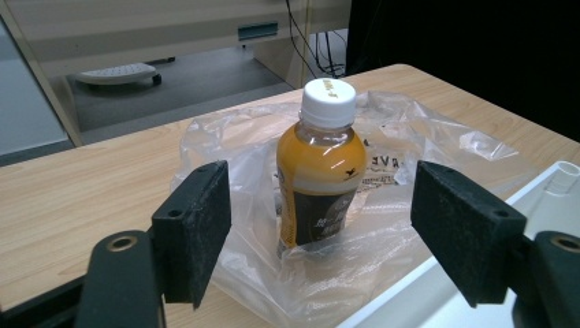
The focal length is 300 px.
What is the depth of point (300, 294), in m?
0.158
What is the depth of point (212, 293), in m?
0.243
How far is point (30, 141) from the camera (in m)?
1.174
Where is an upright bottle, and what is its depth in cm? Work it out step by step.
Location: (319, 167)
Edge pixels: (276, 167), (365, 164)
Apparent span = √((365 - 276)² + (167 - 164)²) = 89 px
Physical span ≈ 5.4 cm
Depth = focal length · physical span / apparent span = 300 · 5.4 / 89 = 18.2 cm
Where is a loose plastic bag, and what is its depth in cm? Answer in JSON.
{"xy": [423, 144], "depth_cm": 33.3}
